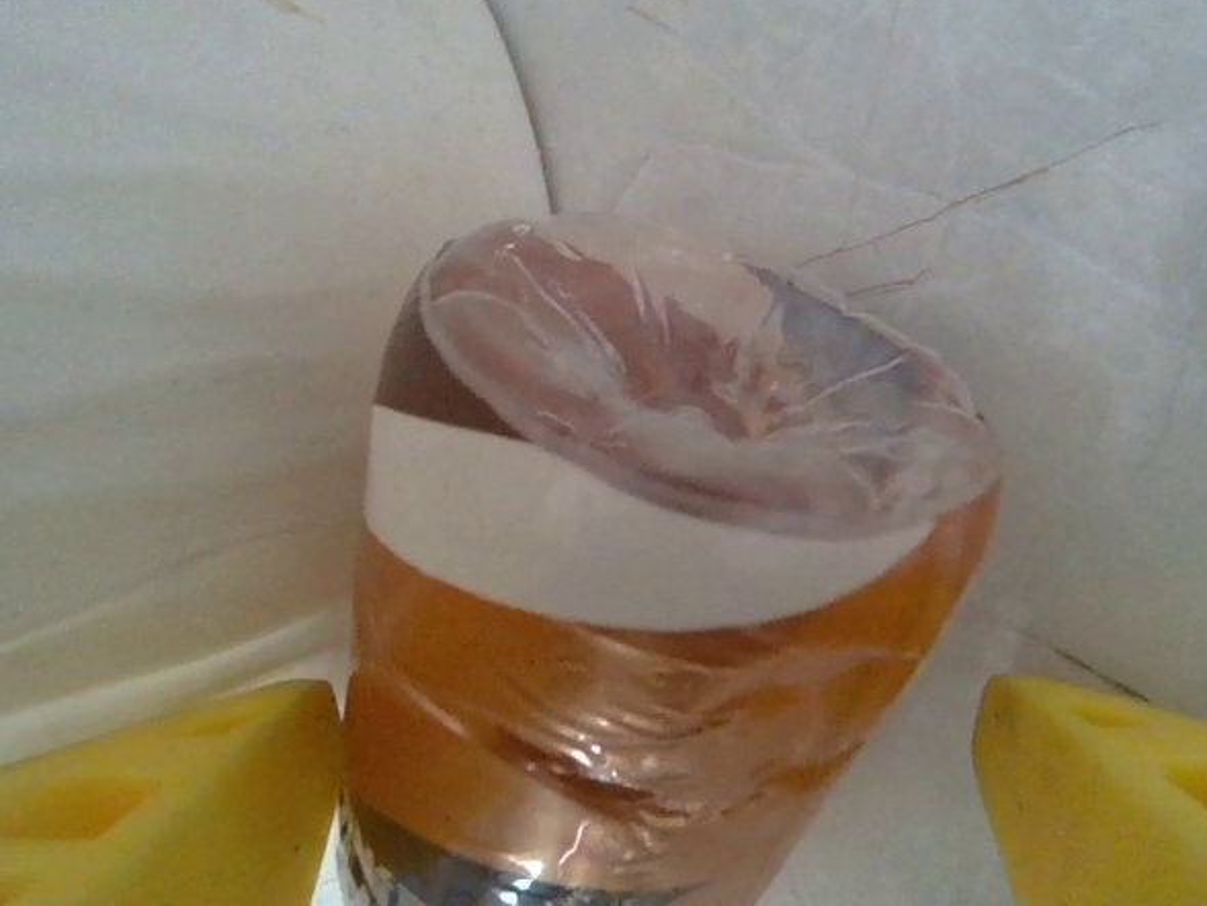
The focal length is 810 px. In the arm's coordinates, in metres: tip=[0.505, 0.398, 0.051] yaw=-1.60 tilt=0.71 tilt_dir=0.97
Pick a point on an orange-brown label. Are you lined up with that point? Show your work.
Orange-brown label: at (656, 599)
Where the gripper would land, going straight down: (659, 720)
Error right in the image ≈ 0.015 m
Error up in the image ≈ 0.022 m
Image right, in the arm's axes = (cos(yaw), sin(yaw)) = (cos(-1.60), sin(-1.60)) = (-0.029, -1.000)
Image up, in the arm's axes = (-sin(yaw), cos(yaw)) = (1.000, -0.029)
Move = error right * image right + error up * image up = 0.015 * (-0.029, -1.000) + 0.022 * (1.000, -0.029) = (0.022, -0.016) m
Goal = tip + move = (0.505, 0.398) + (0.022, -0.016) = (0.527, 0.382) m
Distance to move = sqrt(0.022^2 + (-0.016)^2) = 0.027 m
Lined up (within 0.02 m)? 0.027 >= 0.02, so no
